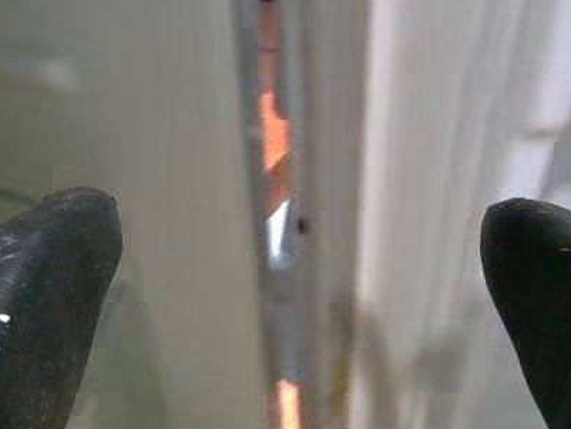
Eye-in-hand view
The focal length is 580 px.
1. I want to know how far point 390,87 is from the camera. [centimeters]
Around 21.6 centimeters
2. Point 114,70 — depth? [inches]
Around 10.3 inches
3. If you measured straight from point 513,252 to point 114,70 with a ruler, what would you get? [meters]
Around 0.216 meters
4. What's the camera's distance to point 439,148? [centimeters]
Around 22.2 centimeters
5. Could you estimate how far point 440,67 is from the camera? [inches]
Around 7.9 inches
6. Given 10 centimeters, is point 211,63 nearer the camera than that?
No
